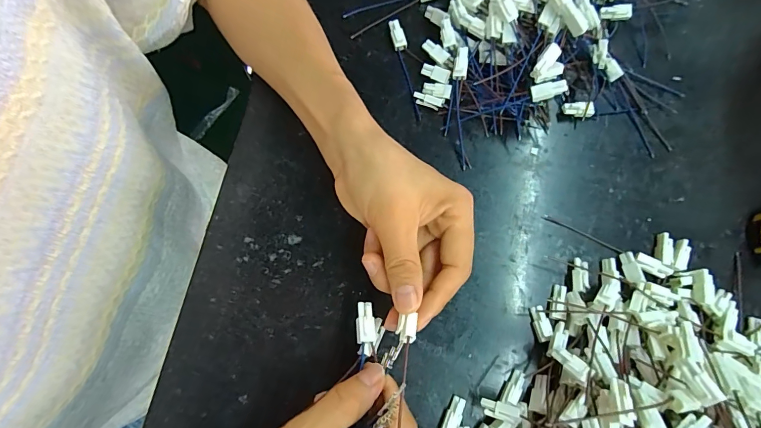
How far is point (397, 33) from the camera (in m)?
0.329
